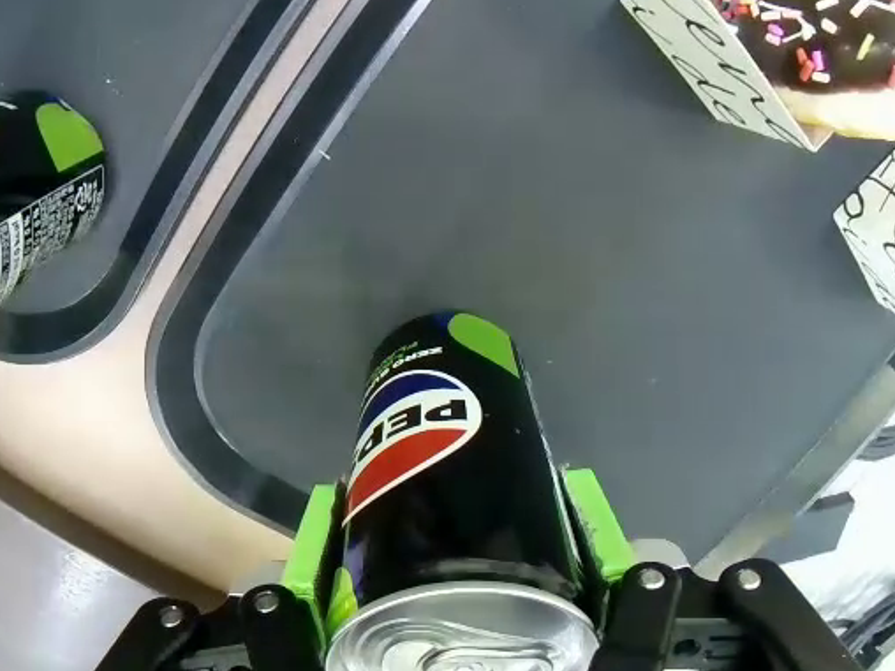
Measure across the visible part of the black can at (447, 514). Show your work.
Physical size ≈ 4.3 cm
Endpoints: (344, 519), (566, 509)
Size in the image = √((566 − 344)² + (519 − 509)²) = 222 px
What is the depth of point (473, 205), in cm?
19.1
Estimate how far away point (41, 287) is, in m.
0.192
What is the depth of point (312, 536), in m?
0.118
